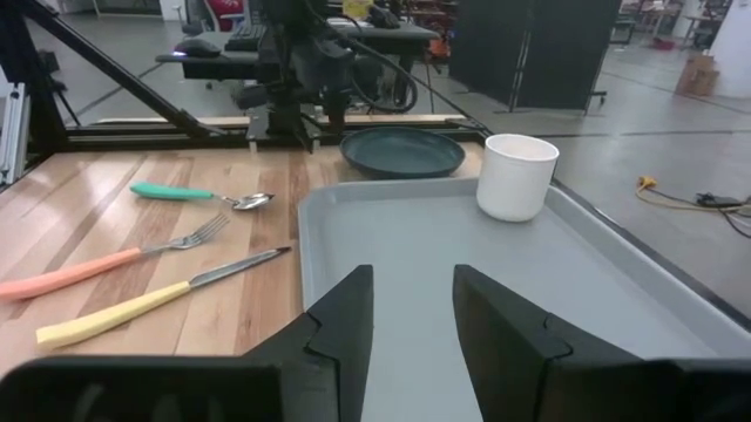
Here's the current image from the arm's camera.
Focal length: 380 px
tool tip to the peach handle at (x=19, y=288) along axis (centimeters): 18.5
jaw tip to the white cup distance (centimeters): 36.1
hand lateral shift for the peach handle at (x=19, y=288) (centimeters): left 32.0
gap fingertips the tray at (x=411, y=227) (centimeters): 35.4
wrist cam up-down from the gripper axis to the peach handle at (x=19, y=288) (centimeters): down 12.0
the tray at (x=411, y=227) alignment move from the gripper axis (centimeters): right 2.9 / down 12.4
